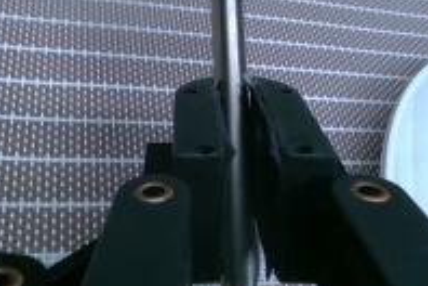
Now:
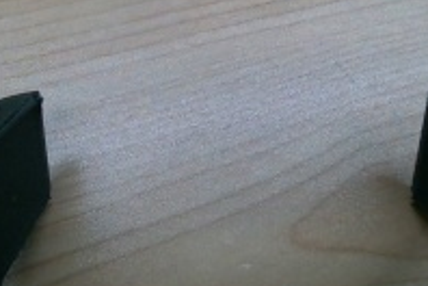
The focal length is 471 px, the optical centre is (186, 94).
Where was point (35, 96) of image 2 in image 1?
on the gripper
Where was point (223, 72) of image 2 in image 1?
out of view
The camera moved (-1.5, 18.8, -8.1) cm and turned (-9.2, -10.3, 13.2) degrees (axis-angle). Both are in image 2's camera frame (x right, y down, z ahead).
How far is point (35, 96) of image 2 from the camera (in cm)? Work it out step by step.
In image 1: it moves with the camera, so can't triangulate
Depth: about 8.7 cm
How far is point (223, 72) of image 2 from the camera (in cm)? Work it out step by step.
In image 1: out of view, so can't triangulate
Depth: about 11.7 cm
